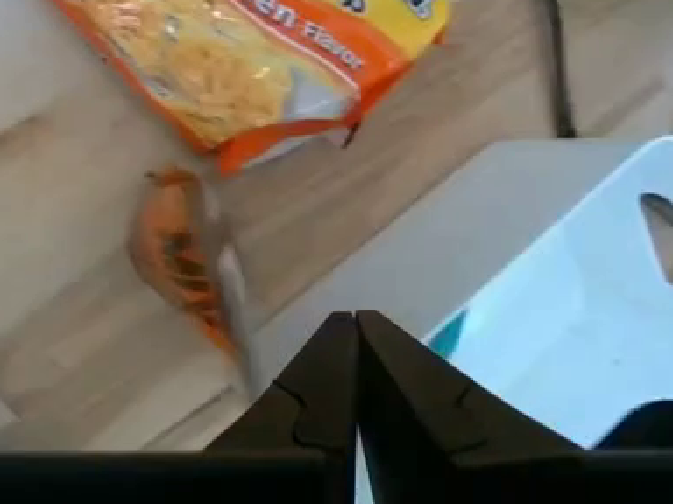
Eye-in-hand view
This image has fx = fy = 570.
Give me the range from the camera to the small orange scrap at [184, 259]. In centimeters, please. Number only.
21.5

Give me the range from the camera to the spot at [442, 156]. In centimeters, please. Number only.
26.6

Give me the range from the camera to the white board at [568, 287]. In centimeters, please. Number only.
31.5

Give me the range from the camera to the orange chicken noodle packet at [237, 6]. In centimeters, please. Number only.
17.2

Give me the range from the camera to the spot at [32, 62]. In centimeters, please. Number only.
18.1

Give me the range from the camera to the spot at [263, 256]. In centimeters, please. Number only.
24.0

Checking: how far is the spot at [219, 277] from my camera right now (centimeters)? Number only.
22.8

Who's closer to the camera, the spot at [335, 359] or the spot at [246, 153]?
spot at [335, 359]

